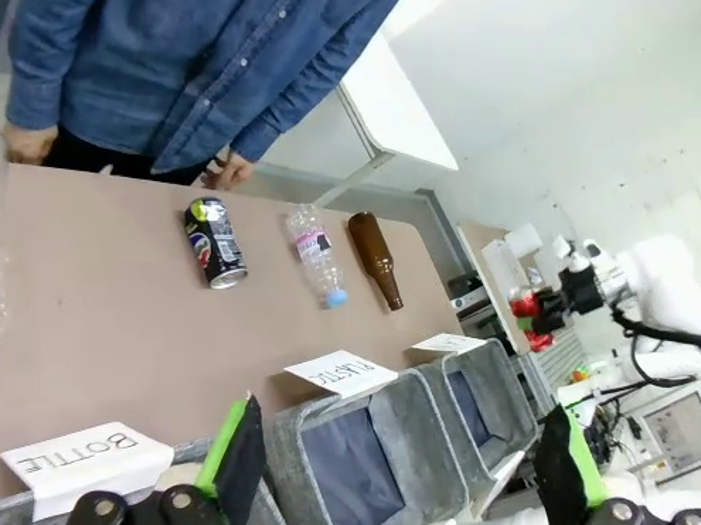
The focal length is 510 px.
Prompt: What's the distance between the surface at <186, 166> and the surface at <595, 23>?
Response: It's about 112.7 inches.

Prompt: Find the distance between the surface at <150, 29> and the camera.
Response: 20.6 inches or so.

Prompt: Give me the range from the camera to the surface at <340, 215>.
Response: The surface at <340, 215> sits about 38.7 inches away.

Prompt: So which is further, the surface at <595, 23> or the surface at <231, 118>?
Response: The surface at <595, 23> is farther.

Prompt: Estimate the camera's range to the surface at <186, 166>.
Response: 30.7 inches or so.

